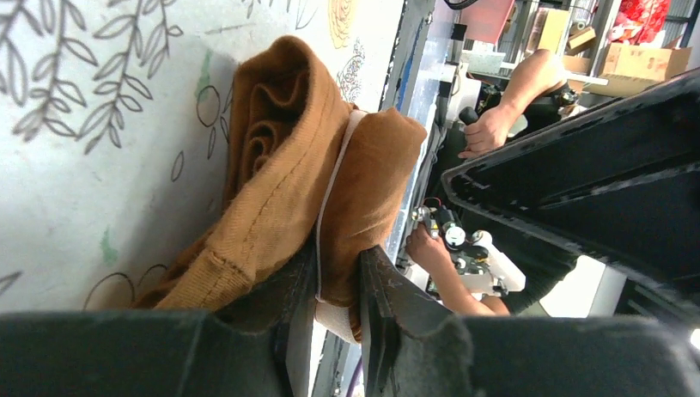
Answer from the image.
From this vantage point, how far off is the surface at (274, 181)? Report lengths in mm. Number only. 82
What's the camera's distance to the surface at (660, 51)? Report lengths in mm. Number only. 3246
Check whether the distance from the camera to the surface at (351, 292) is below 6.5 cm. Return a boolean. false
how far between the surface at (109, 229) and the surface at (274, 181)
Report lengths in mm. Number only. 33
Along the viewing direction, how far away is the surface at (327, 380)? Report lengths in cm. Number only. 31.6
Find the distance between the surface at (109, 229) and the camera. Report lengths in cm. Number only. 6.1
